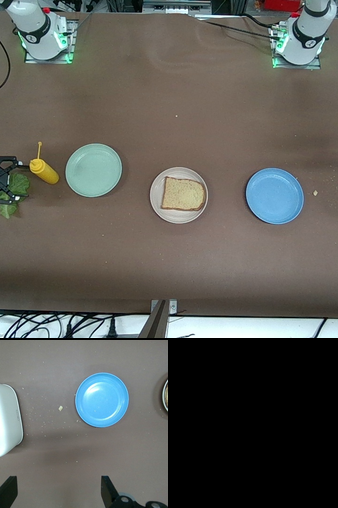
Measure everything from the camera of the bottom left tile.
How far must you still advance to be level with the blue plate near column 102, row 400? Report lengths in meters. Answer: 0.386 meters
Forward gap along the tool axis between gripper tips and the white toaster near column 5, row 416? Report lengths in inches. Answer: 9.6 inches
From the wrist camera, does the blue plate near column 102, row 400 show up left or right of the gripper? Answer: right
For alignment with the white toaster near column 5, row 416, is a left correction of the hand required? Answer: yes
